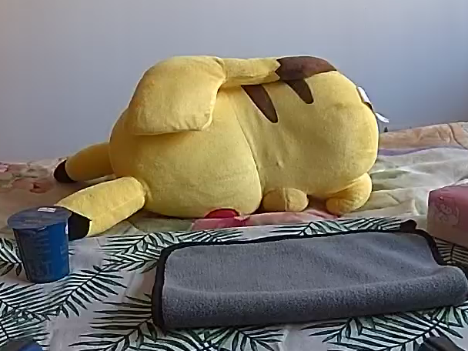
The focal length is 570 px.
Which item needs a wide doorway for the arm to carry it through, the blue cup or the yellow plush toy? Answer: the yellow plush toy
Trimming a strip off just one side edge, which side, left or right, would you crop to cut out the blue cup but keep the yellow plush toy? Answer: left
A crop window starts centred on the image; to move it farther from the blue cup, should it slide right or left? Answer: right
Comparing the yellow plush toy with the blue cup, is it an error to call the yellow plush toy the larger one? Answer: no
